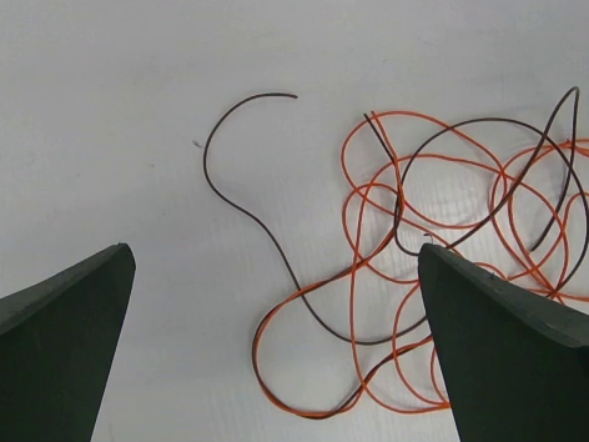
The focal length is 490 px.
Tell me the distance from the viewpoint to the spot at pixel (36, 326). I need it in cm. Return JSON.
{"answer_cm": 9.2}
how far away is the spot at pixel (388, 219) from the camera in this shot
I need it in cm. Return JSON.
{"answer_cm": 31.5}
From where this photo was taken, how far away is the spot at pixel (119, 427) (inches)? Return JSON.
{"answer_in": 12.4}
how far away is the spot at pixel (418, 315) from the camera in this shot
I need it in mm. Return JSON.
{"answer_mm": 314}
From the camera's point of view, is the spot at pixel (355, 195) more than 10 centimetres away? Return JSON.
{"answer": true}
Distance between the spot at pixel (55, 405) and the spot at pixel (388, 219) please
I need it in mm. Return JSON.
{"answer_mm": 244}
